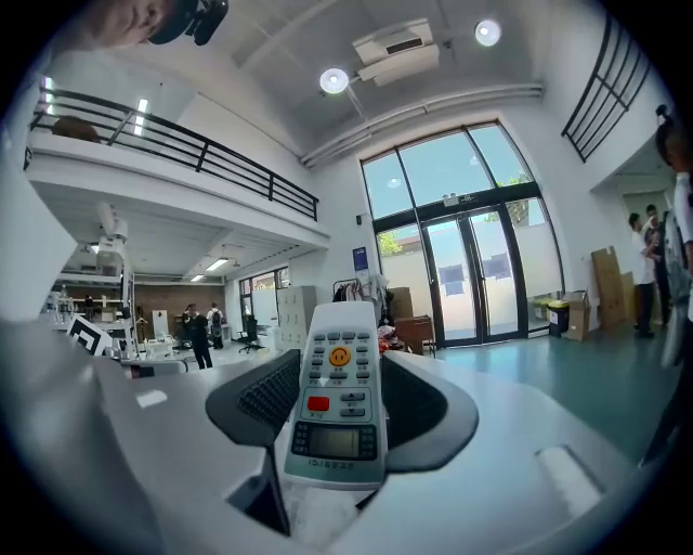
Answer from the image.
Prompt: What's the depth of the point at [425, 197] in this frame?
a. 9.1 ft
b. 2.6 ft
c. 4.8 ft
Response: a

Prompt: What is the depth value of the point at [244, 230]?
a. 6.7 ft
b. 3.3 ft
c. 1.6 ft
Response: a

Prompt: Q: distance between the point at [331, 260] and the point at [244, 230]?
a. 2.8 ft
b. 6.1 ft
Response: b

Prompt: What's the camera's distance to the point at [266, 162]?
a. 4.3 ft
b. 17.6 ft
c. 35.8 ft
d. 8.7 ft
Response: d

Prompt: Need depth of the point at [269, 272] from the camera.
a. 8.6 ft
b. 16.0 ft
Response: b

